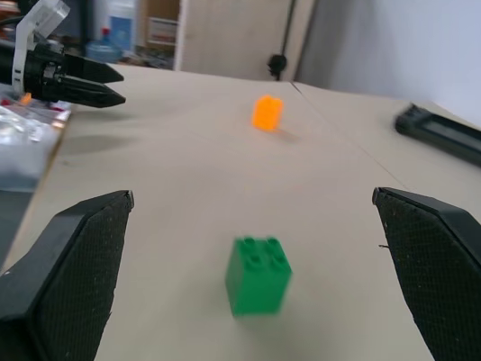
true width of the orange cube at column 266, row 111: 40 millimeters.
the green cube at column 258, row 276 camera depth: 212 millimeters.
